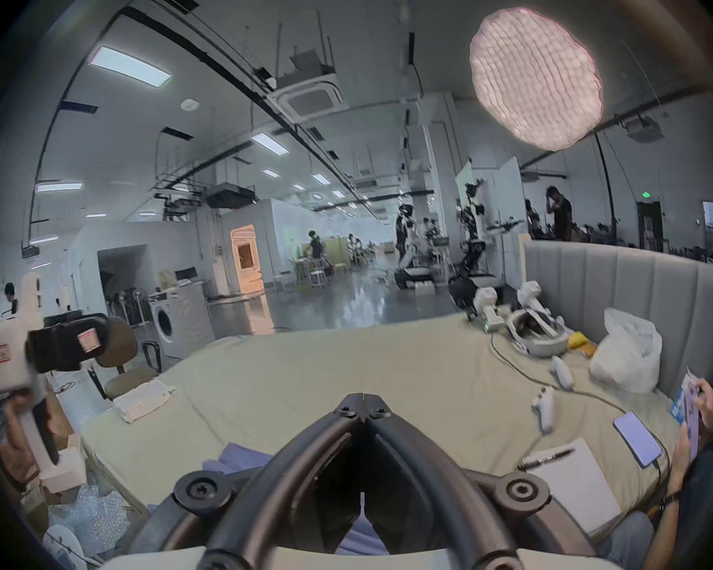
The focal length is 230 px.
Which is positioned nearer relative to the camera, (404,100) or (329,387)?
(329,387)

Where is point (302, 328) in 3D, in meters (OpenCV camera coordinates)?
(-0.722, 0.573, 3.009)

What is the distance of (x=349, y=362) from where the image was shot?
2.817 ft

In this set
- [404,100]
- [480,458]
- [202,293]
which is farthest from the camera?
[404,100]

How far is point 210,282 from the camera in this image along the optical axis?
6.775 meters

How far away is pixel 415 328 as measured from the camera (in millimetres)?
1098

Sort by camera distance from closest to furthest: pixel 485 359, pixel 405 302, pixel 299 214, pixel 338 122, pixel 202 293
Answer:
pixel 485 359 → pixel 202 293 → pixel 405 302 → pixel 338 122 → pixel 299 214

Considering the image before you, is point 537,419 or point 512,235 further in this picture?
point 512,235

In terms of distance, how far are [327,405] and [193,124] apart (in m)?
7.377

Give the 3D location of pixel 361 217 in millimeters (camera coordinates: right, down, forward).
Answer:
(153, -2240, 7510)

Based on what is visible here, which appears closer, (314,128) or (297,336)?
(297,336)

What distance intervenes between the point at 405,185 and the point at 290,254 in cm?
447.0

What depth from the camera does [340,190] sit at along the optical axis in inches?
296.45

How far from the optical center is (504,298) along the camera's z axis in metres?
2.643

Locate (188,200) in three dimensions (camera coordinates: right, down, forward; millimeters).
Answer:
(-5342, -2728, 5804)

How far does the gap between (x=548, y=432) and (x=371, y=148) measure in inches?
342.77

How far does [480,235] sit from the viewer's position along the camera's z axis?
2.432 m

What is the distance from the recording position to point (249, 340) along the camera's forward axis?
128.0 cm

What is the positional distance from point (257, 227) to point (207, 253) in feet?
6.299

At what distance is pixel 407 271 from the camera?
4145 millimetres

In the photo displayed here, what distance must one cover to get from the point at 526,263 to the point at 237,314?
4878mm

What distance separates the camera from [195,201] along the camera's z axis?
6.087 m

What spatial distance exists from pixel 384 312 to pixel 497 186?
8.318 feet
